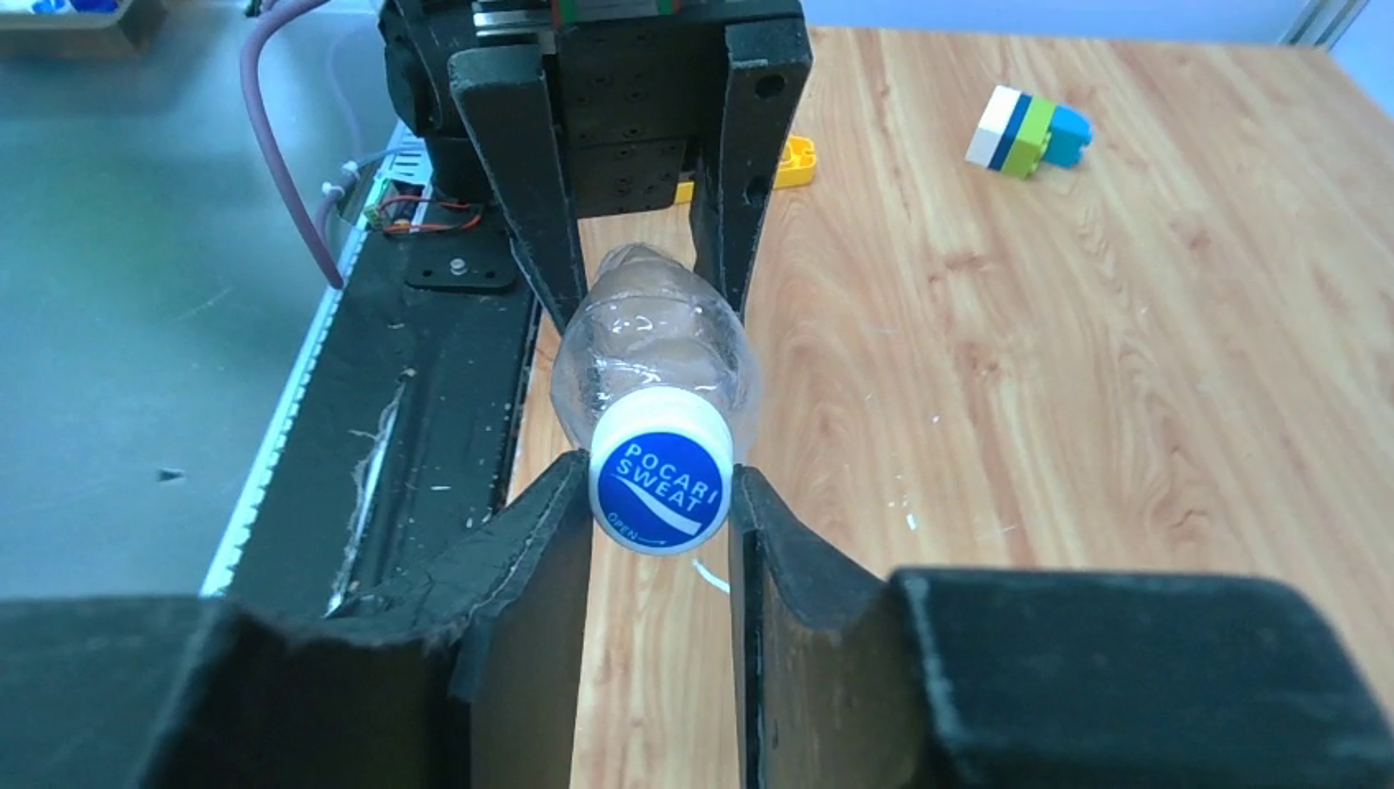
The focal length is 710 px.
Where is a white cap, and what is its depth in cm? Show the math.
Position in the image: (660, 444)
Endpoints: (660, 387), (660, 554)
Size in the image = 554 - 387 = 167 px
Real size ≈ 3.3 cm
Depth = focal length * real size / size in the image = 710 * 3.3 / 167 = 14.0 cm
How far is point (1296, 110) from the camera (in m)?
0.614
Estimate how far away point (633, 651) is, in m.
0.324
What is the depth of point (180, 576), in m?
0.334
